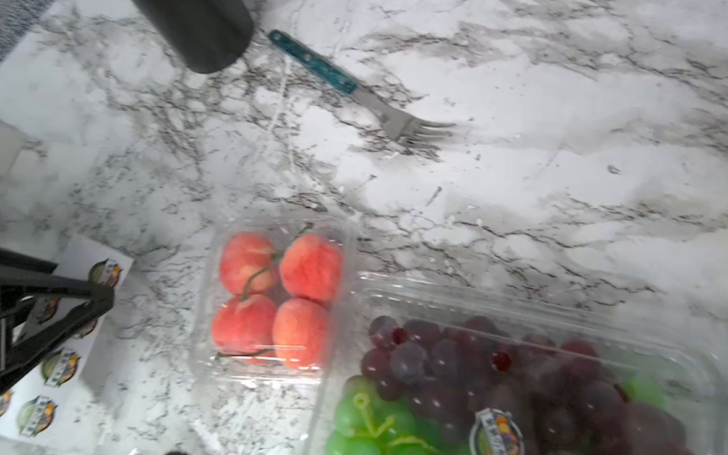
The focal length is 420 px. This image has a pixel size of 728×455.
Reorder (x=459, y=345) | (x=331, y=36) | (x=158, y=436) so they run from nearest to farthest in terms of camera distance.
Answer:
(x=459, y=345), (x=158, y=436), (x=331, y=36)

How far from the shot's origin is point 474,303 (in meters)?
0.263

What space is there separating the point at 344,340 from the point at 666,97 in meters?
0.264

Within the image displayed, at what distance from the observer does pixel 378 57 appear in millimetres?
366

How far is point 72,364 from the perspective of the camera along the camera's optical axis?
0.902 ft

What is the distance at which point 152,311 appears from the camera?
325mm

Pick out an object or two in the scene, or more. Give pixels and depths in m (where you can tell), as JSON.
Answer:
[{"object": "label sheet", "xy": [57, 365]}, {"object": "round label", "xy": [496, 442], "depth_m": 0.166}]

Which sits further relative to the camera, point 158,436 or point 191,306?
point 191,306

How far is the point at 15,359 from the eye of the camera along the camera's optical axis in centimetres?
22.4

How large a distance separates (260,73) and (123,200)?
166 millimetres

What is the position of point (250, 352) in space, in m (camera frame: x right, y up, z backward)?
(-0.070, -0.072, -0.253)

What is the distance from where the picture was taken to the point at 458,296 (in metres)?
0.267

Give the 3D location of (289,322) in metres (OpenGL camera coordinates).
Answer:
(-0.044, -0.053, -0.246)

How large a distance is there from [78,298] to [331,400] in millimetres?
175

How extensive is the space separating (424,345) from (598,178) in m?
0.166

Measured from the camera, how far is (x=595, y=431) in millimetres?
165

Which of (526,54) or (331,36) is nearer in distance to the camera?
(526,54)

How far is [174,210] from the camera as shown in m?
0.359
